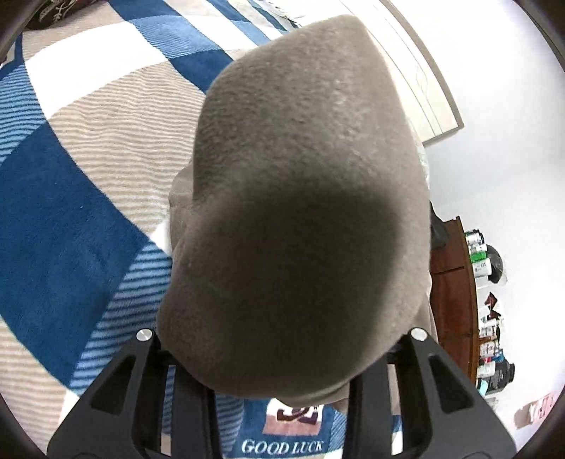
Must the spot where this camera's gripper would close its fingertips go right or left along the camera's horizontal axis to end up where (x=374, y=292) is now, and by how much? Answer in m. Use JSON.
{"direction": "right", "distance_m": 0.027}

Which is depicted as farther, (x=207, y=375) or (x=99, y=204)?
(x=99, y=204)

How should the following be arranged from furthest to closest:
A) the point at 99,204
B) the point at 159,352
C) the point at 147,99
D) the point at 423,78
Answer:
the point at 423,78 > the point at 147,99 > the point at 99,204 > the point at 159,352

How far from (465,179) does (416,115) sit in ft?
2.603

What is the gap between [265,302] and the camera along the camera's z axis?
0.058m

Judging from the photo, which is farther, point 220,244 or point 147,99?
point 147,99

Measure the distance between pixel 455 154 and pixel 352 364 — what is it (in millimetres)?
2002

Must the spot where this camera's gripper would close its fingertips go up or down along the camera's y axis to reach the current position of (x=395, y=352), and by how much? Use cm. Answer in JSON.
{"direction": "down", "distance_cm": 1.9}

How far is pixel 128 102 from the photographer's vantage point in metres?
0.157

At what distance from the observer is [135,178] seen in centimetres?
14.2

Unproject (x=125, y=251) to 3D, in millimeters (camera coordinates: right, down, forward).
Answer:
(-111, 16, 127)

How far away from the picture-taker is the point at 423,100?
43.03 inches

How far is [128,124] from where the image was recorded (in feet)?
0.491

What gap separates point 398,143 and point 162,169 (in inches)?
6.96

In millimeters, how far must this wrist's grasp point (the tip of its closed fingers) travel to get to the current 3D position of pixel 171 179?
128

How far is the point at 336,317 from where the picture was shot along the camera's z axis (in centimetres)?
5.7

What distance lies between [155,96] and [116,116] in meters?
0.060

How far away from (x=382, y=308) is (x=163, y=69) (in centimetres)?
33.5

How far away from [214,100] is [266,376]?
8.9 cm

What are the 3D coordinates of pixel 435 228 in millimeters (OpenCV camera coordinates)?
(537, -2, 624)

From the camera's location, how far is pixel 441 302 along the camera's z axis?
882 mm

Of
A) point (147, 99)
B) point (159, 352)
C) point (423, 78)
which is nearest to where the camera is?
point (159, 352)

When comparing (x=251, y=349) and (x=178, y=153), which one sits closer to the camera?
(x=251, y=349)

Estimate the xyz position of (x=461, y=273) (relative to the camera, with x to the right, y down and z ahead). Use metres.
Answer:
(0.988, 0.240, 0.882)

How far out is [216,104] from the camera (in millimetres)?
55

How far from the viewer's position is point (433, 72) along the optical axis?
90.5cm

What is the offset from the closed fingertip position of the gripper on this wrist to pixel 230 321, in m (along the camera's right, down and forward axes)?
(-0.015, -0.007, -0.069)
